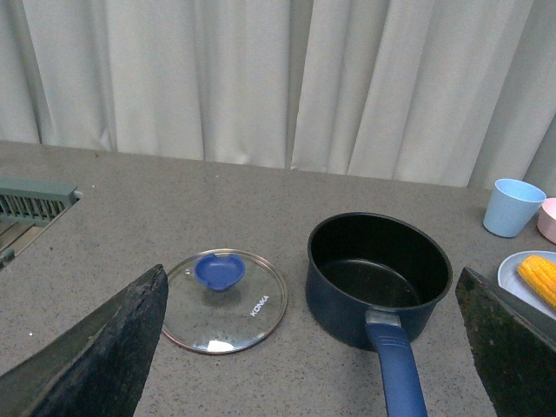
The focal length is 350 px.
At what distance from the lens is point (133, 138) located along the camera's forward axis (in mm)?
767

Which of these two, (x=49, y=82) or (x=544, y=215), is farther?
(x=49, y=82)

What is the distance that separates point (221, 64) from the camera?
26.05 inches

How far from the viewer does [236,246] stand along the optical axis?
542 mm

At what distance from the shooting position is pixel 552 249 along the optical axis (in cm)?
58.5

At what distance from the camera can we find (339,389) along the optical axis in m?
0.36

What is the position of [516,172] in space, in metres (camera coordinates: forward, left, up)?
(0.725, -0.504, 0.088)

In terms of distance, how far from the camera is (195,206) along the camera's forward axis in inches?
24.64

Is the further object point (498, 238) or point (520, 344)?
point (498, 238)

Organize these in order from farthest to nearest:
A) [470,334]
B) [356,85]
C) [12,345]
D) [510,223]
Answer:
[356,85]
[510,223]
[12,345]
[470,334]

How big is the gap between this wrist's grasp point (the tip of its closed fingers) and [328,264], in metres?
0.40

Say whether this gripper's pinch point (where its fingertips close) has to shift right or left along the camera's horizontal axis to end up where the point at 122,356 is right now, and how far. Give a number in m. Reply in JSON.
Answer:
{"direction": "left", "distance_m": 0.044}

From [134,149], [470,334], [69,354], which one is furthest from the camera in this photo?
[134,149]

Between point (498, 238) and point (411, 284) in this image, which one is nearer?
point (411, 284)

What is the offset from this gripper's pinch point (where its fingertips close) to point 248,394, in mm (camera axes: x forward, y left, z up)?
(245, 40, -163)

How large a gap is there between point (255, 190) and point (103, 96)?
39.4 cm

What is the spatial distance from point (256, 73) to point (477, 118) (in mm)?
437

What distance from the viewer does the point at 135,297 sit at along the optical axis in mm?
81

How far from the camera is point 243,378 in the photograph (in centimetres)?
36.1

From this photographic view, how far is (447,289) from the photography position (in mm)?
369

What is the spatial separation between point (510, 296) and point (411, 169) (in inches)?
28.03

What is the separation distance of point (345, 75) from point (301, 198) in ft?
0.81

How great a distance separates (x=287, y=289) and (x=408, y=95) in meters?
0.44

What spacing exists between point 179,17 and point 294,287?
1.698ft

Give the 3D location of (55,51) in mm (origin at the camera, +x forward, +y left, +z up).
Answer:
(679, 440, 321)

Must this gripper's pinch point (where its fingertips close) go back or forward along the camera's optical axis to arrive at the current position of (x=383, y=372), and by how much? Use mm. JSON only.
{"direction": "forward", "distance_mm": 188}

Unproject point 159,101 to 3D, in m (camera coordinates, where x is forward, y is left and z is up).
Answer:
(0.712, 0.244, 0.233)
